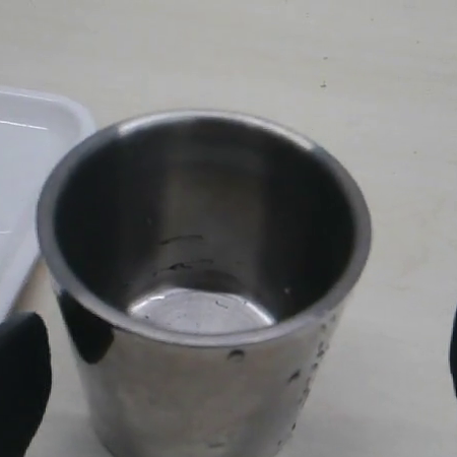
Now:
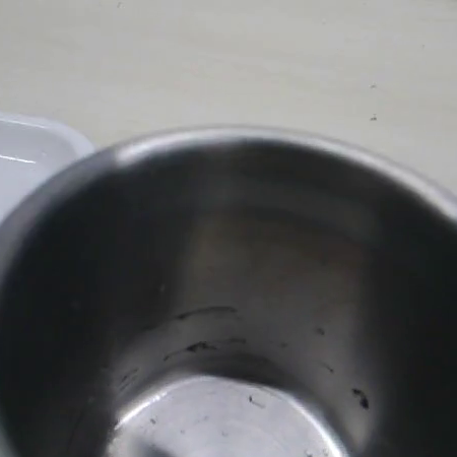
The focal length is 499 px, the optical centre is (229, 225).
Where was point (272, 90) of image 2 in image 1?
[238, 62]
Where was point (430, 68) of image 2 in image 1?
[374, 37]
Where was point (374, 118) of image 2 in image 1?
[322, 83]
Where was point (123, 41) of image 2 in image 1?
[108, 22]
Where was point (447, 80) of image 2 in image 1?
[387, 47]
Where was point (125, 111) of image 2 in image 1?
[115, 84]
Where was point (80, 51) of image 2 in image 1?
[72, 32]
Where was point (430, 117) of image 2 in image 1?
[369, 80]
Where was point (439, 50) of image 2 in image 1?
[383, 20]
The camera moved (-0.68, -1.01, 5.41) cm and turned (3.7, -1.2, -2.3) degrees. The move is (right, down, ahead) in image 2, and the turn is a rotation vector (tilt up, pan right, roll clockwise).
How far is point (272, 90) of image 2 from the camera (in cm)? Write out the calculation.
Match in image 1: (238, 62)
Lens distortion: small
Corrected for the turn = (238, 62) rotated by (-3.7, 1.2, 2.3) degrees = (254, 98)
Parallax in x = 254 - 272 = -18 px
Pixels from centre = 254 - 229 = 25 px
Depth = (focal length * move right - pixels from centre * move ahead) / parallax = (499 * (-0.68) - 25 * 5.41) / (-18) = (-339.32 - 135.25) / (-18) = -474.57 / (-18) = 26.4 cm
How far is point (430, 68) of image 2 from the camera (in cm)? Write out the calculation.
Match in image 1: (374, 37)
Lens distortion: small
Corrected for the turn = (374, 37) rotated by (-3.7, 1.2, 2.3) degrees = (389, 78)
Parallax in x = 389 - 430 = -41 px
Pixels from centre = 389 - 229 = 160 px
Depth = (focal length * move right - pixels from centre * move ahead) / parallax = (499 * (-0.68) - 160 * 5.41) / (-41) = (-339.32 - 865.6) / (-41) = -1204.92 / (-41) = 29.4 cm
